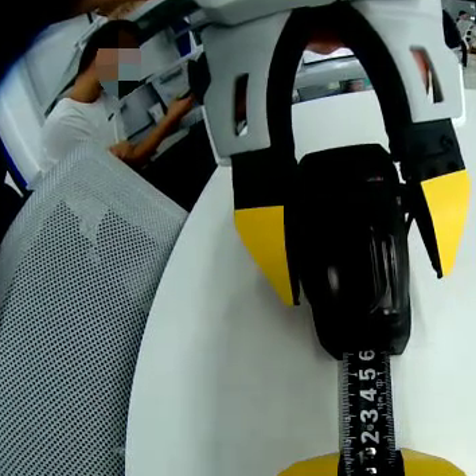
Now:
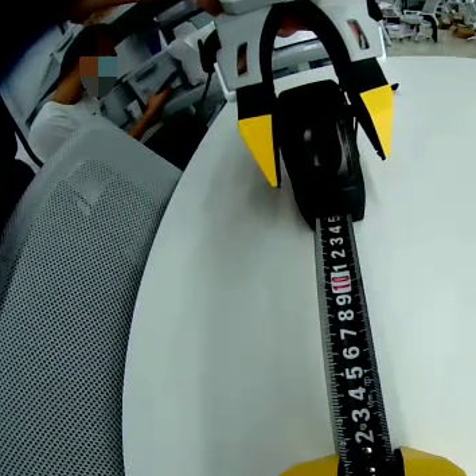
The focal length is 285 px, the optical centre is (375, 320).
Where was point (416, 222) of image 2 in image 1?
[470, 360]
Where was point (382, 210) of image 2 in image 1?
[429, 337]
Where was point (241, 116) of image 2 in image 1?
[237, 203]
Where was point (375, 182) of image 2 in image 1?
[421, 287]
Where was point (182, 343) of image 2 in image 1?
[185, 466]
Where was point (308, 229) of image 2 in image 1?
[333, 353]
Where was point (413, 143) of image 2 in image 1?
[468, 224]
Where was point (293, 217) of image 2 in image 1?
[315, 329]
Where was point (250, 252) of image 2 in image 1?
[260, 371]
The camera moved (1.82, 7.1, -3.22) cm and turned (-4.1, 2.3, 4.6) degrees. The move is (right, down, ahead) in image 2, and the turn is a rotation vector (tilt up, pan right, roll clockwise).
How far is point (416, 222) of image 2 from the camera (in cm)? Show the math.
In image 1: (470, 360)
Lens distortion: too large to triangulate
Estimated depth ≈ 17.7 cm
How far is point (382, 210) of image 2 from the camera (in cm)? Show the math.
In image 1: (429, 337)
Lens distortion: too large to triangulate
Estimated depth ≈ 18.3 cm
